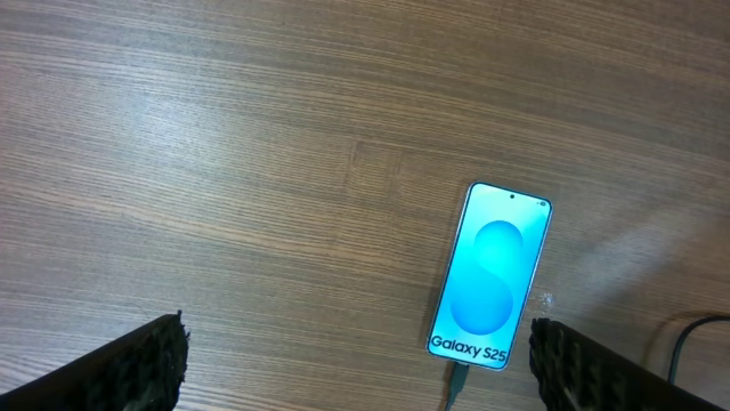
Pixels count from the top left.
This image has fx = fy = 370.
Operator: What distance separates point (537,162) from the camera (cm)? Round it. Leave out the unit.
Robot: 30
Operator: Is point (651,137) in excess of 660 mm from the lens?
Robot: nope
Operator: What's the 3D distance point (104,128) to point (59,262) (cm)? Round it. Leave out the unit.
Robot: 11
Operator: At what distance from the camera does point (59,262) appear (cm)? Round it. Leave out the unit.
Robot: 29
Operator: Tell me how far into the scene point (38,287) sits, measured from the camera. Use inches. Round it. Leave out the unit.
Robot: 11
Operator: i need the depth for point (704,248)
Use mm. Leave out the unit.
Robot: 316
